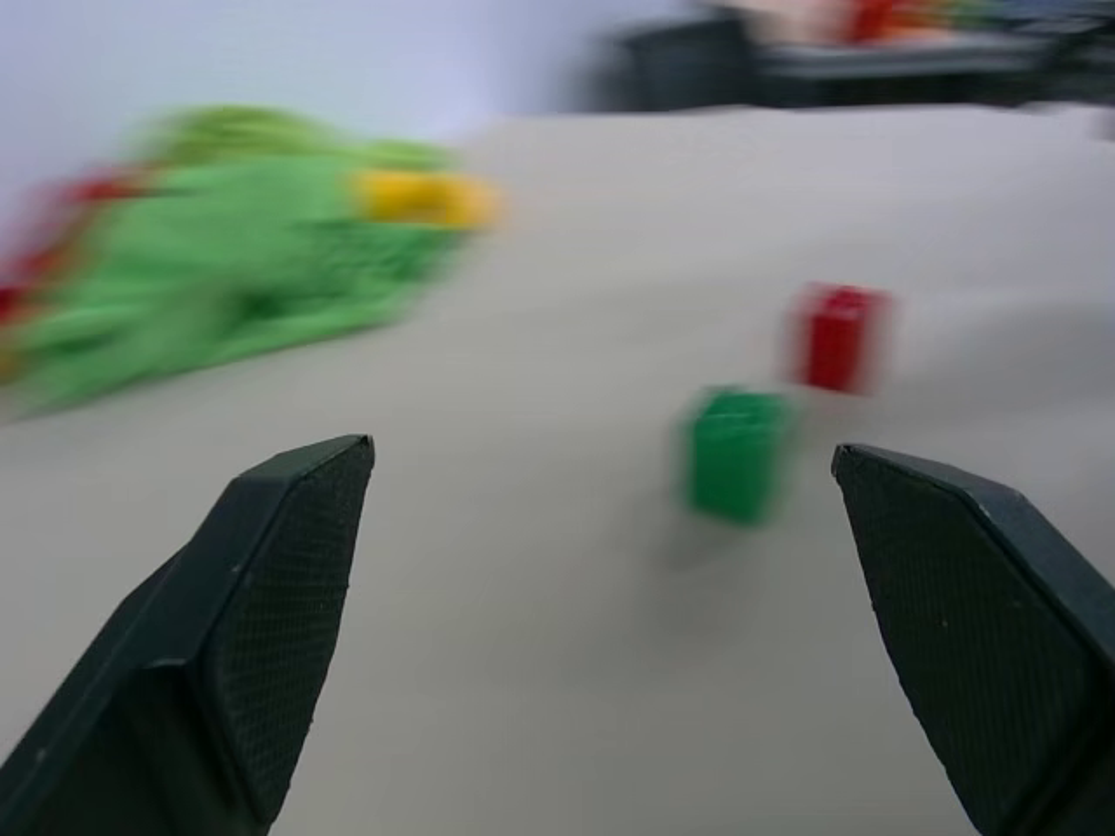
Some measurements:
**Question:** If the image were flipped top to bottom before planning, on which side, right or left, would the red cube at (842, 314) appear?
**Answer:** Right

**Question:** If this photo were rotated 360 degrees, which side would the green cube at (737, 431) be on, right or left?
**Answer:** Right

**Question:** Which side, left or right, should the arm veer to deliberately nudge the red cube at (842, 314)?
**Answer:** Right

